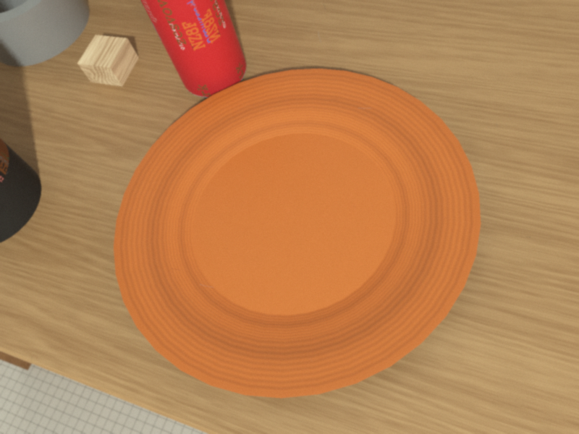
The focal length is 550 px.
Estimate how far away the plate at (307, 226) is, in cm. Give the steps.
True size ~ 23.2 cm
Opposite edges: (131, 315), (462, 150)
Size in the image = sqrt((462 - 131)**2 + (315 - 150)**2) = 370 px
Depth = focal length * true size / size in the image = 550 * 23.2 / 370 = 34.5 cm
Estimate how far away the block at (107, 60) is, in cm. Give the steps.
True size ~ 4.2 cm
Opposite edges: (95, 82), (121, 38)
Size in the image = sqrt((121 - 95)**2 + (82 - 38)**2) = 51 px
Depth = focal length * true size / size in the image = 550 * 4.2 / 51 = 45.3 cm
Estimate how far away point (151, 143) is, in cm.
42.0
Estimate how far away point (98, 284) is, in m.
0.369
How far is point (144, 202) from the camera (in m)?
0.378
